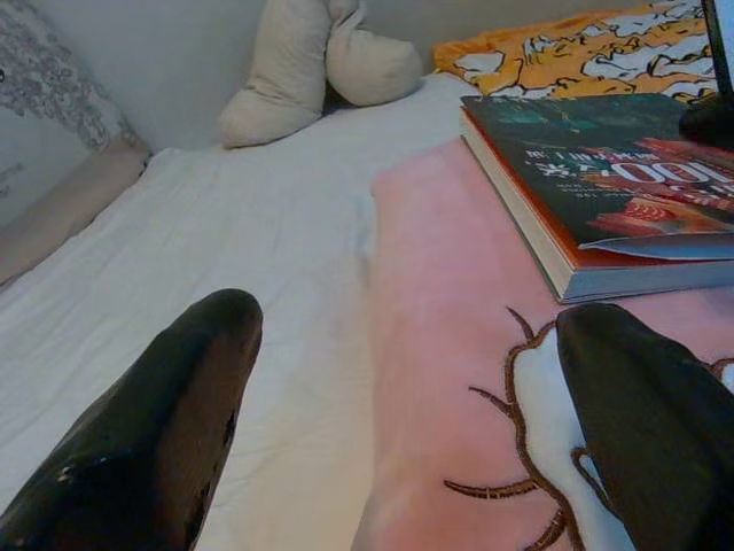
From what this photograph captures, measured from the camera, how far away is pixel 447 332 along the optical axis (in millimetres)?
168

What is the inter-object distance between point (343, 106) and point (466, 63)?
0.932 ft

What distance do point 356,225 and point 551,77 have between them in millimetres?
494

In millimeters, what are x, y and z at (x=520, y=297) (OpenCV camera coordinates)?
(54, 8, 173)

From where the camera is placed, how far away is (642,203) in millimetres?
184

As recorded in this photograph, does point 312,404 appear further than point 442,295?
Yes

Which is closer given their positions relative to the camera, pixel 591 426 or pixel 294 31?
pixel 591 426

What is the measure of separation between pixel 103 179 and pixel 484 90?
777 millimetres

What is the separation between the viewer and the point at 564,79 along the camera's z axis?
2.527 feet

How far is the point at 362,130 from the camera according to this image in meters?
0.859

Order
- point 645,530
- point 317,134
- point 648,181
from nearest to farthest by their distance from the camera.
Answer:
1. point 645,530
2. point 648,181
3. point 317,134

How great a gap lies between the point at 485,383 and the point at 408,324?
43 millimetres

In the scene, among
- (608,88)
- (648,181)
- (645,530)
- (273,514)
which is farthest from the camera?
(608,88)

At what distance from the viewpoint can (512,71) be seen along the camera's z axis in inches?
34.92

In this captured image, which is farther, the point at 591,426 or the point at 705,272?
the point at 705,272

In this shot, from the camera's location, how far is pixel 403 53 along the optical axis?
37.76 inches

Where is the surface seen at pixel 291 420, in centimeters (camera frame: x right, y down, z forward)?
(-5.3, 9.4, 30.7)

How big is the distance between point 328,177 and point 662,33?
0.658 meters

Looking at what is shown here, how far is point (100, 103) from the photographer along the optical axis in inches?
41.85

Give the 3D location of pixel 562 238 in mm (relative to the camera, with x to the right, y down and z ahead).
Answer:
(66, -13, 165)

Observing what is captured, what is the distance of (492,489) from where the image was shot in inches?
5.00

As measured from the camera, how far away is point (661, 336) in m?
0.078

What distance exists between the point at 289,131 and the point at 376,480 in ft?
3.013
